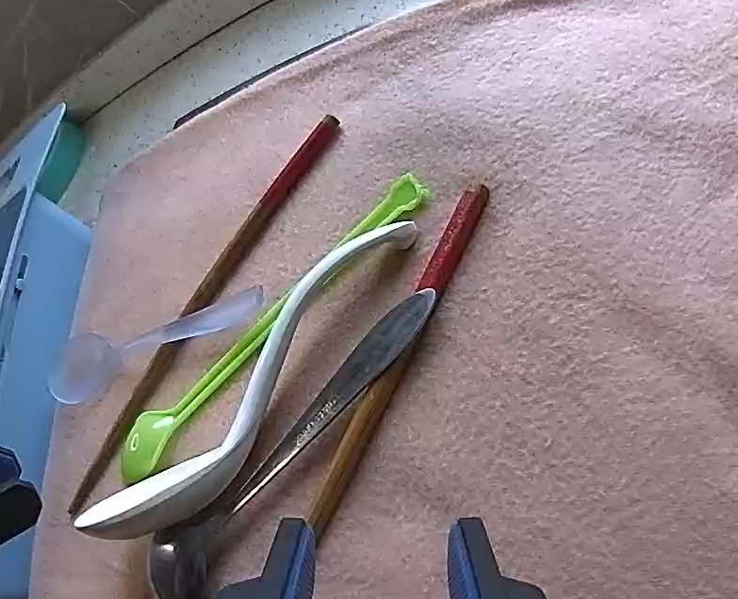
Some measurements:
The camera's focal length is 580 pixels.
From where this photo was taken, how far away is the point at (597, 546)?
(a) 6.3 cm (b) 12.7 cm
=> (b)
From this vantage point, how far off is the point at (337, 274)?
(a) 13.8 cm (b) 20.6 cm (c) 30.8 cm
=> (b)
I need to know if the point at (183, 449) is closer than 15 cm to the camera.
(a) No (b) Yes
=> (a)
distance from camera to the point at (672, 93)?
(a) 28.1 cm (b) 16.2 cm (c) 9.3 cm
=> (b)
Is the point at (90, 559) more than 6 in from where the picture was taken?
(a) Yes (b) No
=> (a)
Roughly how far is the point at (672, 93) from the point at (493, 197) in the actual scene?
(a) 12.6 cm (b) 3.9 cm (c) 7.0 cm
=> (c)
